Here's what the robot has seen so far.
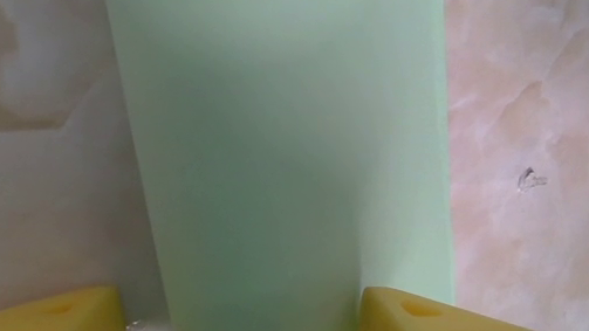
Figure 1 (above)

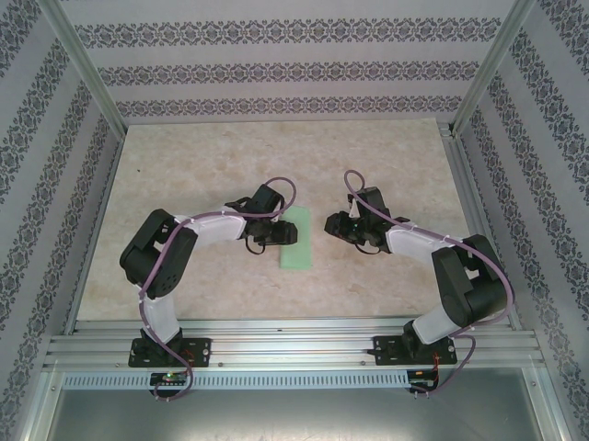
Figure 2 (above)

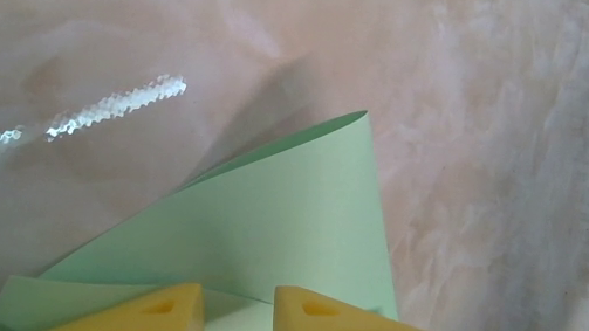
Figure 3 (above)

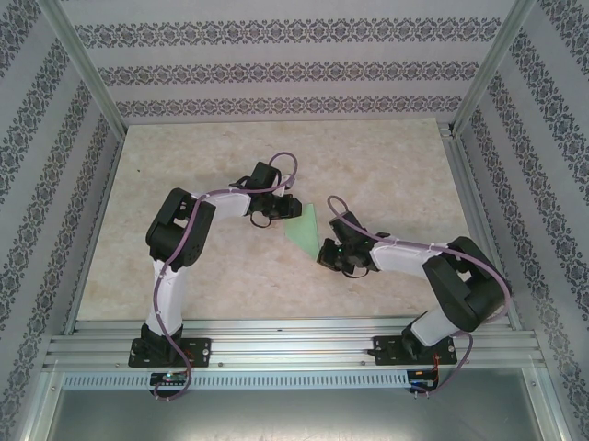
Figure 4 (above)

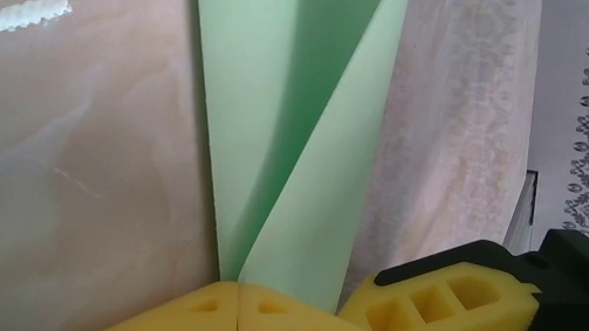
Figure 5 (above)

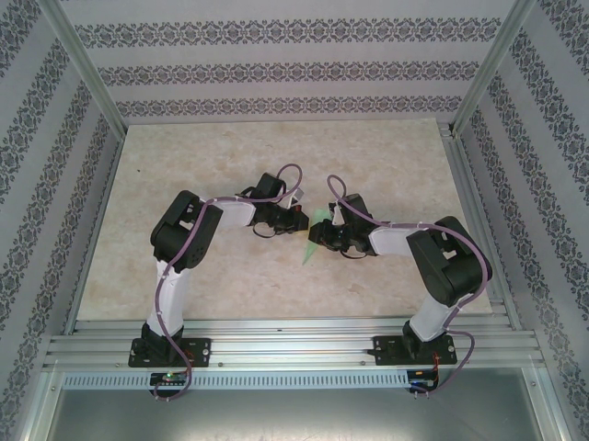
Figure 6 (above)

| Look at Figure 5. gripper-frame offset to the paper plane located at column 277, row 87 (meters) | right: 0.008, then up: 0.039, then forward: 0.023 |
